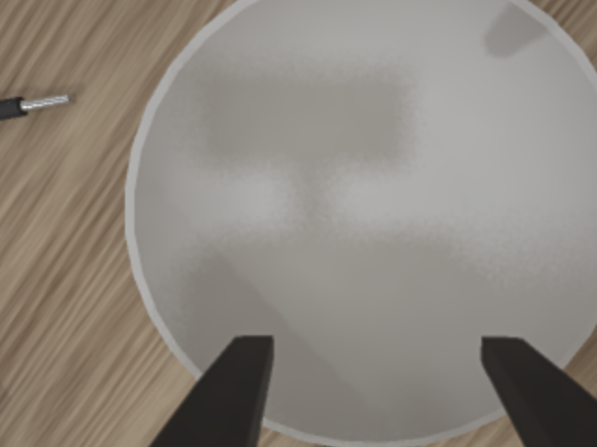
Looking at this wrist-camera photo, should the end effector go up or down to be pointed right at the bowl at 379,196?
up
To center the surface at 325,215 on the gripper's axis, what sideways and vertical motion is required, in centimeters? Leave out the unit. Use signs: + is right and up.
[-1.1, +0.5]
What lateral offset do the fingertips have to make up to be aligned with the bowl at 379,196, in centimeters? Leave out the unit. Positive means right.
+0.9
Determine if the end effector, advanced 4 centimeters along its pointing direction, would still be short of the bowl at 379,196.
Yep.
